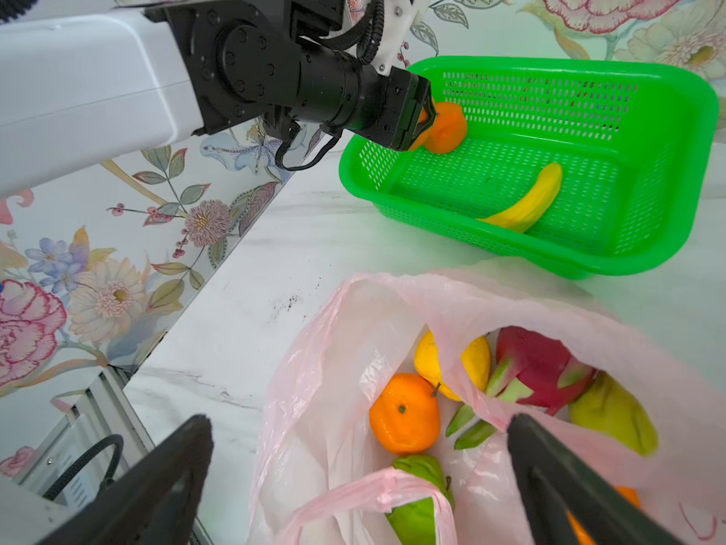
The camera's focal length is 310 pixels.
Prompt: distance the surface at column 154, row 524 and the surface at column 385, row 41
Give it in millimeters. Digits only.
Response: 329

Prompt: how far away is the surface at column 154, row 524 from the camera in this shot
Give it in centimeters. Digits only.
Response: 7.9

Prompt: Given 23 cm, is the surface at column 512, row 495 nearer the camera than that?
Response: no

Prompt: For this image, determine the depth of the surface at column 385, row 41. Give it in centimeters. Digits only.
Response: 27.0

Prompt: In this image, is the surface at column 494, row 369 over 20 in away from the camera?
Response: no

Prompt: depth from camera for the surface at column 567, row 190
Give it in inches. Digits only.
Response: 16.2

